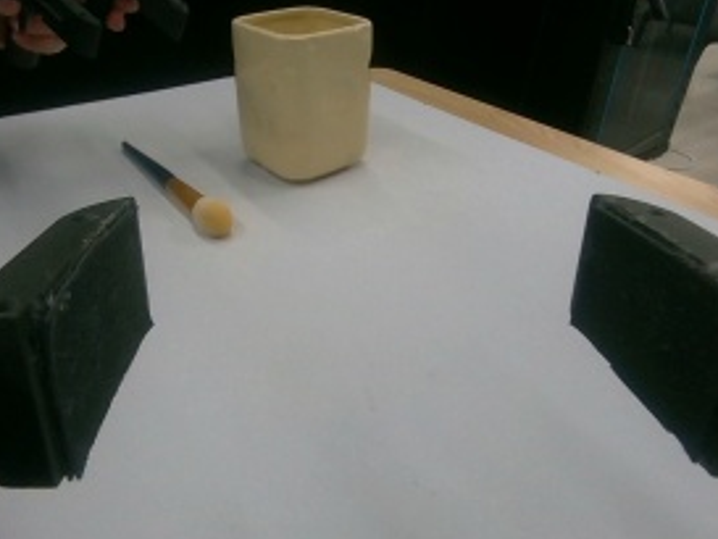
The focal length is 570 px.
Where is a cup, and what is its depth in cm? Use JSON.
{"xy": [298, 43], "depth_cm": 37.5}
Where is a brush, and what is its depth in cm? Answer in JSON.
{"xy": [211, 211], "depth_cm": 37.2}
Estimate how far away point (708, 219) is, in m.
0.396
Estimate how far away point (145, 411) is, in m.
0.255
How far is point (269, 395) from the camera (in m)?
0.262
